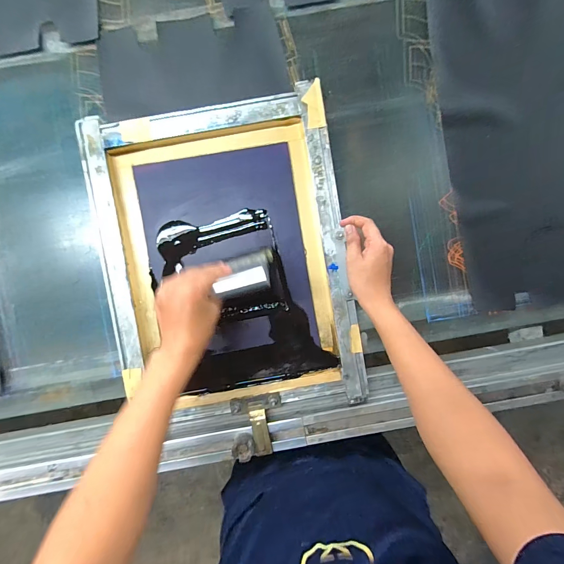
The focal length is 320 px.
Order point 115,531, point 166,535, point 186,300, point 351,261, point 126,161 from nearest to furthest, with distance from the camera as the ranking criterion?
point 115,531
point 186,300
point 351,261
point 126,161
point 166,535

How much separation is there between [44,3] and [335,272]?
0.649 meters

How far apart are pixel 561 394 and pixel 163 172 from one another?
2.498 ft

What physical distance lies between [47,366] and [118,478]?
353 mm

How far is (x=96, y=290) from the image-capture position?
54.5 centimetres

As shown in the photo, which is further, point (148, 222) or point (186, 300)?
point (148, 222)

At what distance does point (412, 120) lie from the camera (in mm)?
536

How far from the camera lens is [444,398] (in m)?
0.368

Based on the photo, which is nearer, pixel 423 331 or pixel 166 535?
pixel 423 331

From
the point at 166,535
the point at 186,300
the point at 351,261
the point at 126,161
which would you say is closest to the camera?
the point at 186,300

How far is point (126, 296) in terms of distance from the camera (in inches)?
20.60

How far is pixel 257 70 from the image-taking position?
53.8 centimetres

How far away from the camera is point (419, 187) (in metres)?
0.545

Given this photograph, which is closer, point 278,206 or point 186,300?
point 186,300

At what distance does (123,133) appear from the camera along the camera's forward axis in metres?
0.510

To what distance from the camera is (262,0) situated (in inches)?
20.86

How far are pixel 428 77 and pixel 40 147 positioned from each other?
671mm

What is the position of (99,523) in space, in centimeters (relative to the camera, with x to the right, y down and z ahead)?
(-16.6, 22.0, 28.8)

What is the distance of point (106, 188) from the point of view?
1.693 ft

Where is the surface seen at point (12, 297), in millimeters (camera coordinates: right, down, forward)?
(-466, 27, 547)

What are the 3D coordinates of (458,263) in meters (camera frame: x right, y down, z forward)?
(0.308, -0.032, 0.553)

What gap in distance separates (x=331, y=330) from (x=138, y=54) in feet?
1.871

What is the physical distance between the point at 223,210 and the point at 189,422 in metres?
0.373
